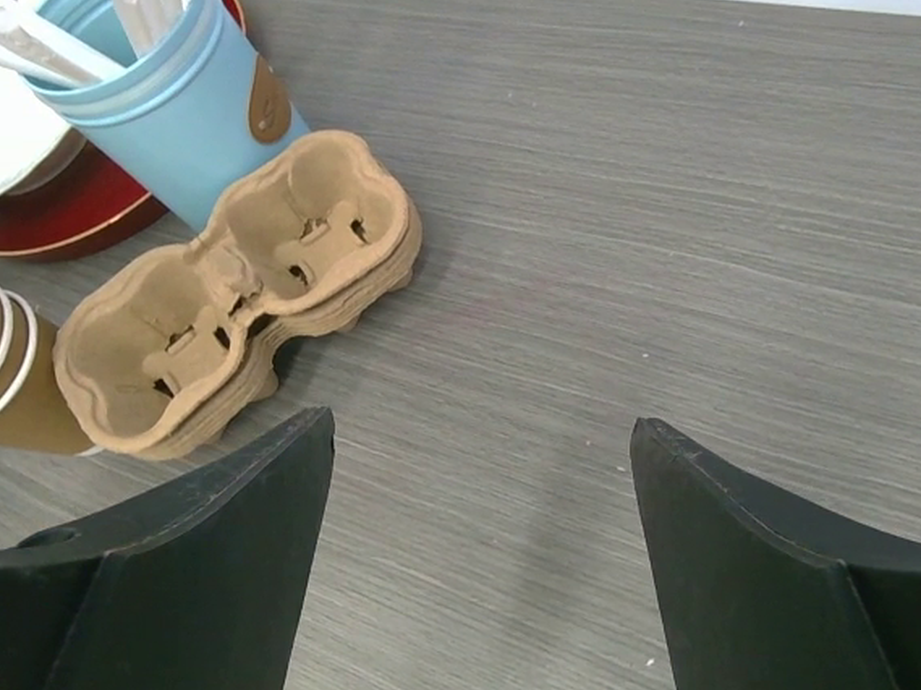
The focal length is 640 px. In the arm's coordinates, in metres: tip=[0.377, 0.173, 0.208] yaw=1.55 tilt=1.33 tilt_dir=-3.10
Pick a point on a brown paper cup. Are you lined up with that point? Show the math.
Brown paper cup: pixel (38, 421)
Where the gripper would land, going straight down: (573, 552)
Gap right in the image ≈ -0.274 m
Gap up in the image ≈ 0.062 m
Image right, in the arm's axes = (cos(yaw), sin(yaw)) = (cos(1.55), sin(1.55)) = (0.021, 1.000)
Image up, in the arm's axes = (-sin(yaw), cos(yaw)) = (-1.000, 0.021)
Move = gap right · image right + gap up · image up = -0.274 · (0.021, 1.000) + 0.062 · (-1.000, 0.021) = (-0.068, -0.273) m
New position = tip + move = (0.377, 0.173) + (-0.068, -0.273) = (0.309, -0.100) m
Distance to move = √((-0.068)² + (-0.273)²) = 0.281 m
Lined up (within 0.02 m)? 0.281 ≥ 0.02, so no
